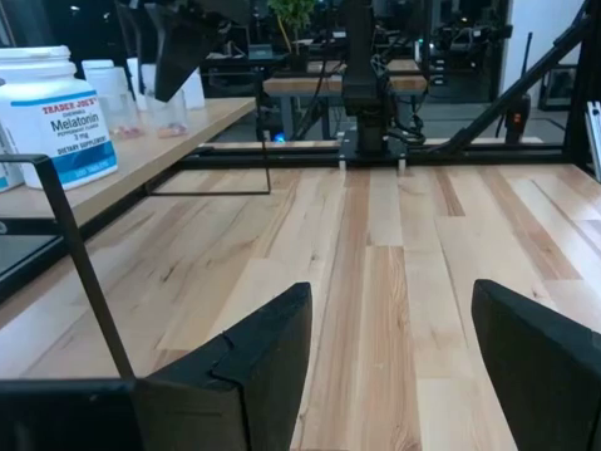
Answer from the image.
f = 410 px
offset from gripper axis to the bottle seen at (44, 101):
0.20 m to the left and 0.05 m up
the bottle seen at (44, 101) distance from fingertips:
0.26 m
